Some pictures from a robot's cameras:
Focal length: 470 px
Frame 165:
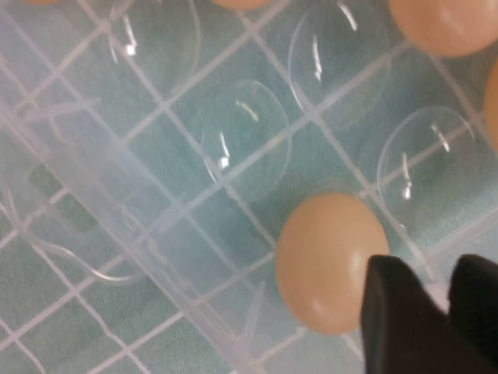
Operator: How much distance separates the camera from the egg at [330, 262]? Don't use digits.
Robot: seventeen centimetres
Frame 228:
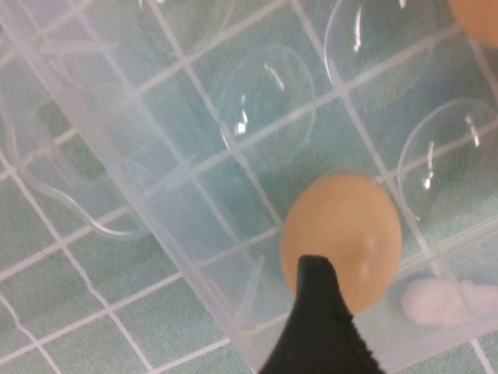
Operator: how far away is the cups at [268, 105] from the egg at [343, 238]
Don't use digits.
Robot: six centimetres
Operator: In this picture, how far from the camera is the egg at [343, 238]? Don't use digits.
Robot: sixteen centimetres
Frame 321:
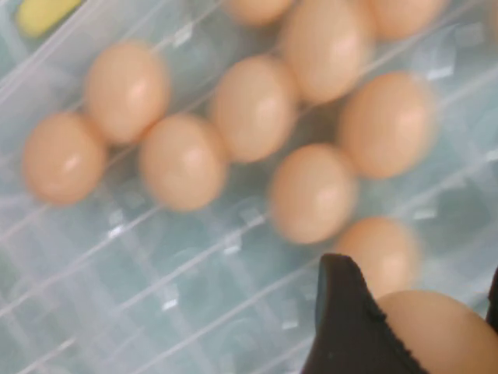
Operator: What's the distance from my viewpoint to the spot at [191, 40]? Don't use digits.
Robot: twenty-eight centimetres
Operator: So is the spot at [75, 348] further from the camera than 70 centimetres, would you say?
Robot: no
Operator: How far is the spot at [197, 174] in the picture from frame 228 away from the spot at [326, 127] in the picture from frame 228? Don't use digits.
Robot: six centimetres
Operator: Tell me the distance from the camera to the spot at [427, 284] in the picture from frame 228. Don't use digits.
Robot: twenty centimetres
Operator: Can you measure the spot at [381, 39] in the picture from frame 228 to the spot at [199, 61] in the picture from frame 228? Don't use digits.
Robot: seven centimetres
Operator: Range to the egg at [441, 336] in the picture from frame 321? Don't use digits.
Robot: ten centimetres
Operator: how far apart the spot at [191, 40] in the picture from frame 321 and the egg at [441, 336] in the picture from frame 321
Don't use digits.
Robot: twenty-three centimetres
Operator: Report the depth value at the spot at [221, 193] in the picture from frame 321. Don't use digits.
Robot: twenty-eight centimetres
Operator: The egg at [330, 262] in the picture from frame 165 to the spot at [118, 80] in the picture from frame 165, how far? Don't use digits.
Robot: twelve centimetres
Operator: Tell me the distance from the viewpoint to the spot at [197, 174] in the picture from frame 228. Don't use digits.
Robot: twenty centimetres
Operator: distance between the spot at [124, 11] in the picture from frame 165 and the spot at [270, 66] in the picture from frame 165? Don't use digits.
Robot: six centimetres
